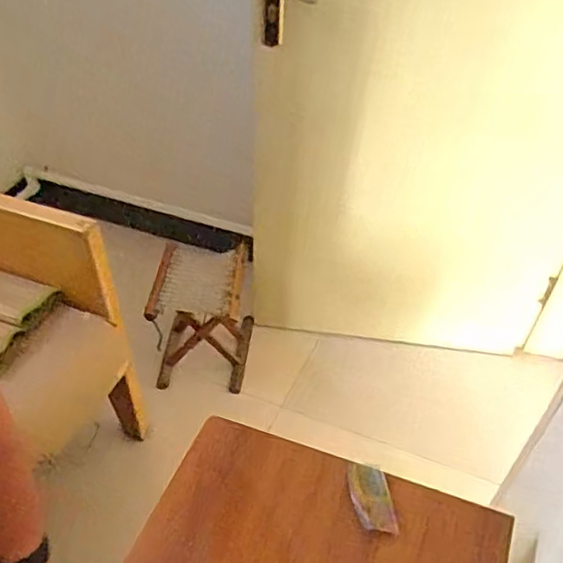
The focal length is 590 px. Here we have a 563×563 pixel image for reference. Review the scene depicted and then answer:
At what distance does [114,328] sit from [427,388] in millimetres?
955

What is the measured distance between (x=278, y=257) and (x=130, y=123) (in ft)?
2.182

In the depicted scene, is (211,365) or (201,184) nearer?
(211,365)

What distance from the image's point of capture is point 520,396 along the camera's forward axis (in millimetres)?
1690

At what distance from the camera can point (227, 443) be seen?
2.420 ft

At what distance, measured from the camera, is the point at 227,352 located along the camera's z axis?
1.728m

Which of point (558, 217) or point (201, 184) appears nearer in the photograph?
point (558, 217)

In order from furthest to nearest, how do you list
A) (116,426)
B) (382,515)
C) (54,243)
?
1. (116,426)
2. (54,243)
3. (382,515)

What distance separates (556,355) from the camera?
5.829 feet

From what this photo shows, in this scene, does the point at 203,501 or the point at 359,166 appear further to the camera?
the point at 359,166

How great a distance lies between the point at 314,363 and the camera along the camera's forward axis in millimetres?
1793

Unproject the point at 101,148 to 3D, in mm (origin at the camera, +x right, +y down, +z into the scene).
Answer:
(-628, -460, 2099)

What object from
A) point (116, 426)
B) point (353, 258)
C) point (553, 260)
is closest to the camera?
point (116, 426)

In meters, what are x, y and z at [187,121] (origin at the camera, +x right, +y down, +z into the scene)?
(-0.306, -0.509, 1.977)

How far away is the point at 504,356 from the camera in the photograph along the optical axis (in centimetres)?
180.6

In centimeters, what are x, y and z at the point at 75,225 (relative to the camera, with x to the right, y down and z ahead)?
(-38.8, -10.6, 111.1)

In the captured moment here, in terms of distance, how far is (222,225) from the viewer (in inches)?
78.64

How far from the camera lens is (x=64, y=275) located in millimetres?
1175

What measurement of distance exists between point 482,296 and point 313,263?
541 mm

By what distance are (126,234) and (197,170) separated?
324 millimetres

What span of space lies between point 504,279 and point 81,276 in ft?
4.028

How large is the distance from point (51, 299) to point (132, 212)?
3.242 feet

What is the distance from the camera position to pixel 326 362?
5.908 feet
